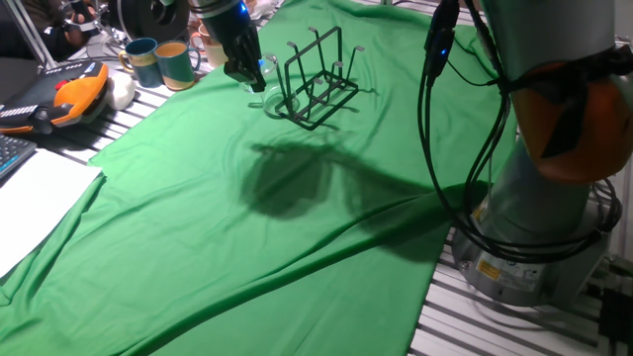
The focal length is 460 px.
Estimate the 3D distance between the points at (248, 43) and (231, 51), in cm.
5.3
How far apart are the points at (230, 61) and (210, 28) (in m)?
0.06
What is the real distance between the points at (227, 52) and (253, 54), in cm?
6.4
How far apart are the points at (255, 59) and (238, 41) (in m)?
0.06
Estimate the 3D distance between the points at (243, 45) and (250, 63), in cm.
3.4
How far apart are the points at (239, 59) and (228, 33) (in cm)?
5.5
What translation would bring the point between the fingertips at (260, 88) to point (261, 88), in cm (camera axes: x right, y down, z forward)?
0.4, 0.4, -1.9
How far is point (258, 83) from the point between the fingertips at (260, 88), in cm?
2.8
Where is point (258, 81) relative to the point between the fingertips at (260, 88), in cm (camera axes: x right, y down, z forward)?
0.0, -0.6, -3.0
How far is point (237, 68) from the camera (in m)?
0.74
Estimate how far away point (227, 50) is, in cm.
74.8
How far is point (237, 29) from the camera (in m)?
0.72
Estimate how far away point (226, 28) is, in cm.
71.6
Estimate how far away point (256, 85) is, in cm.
81.9
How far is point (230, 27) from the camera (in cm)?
71.7
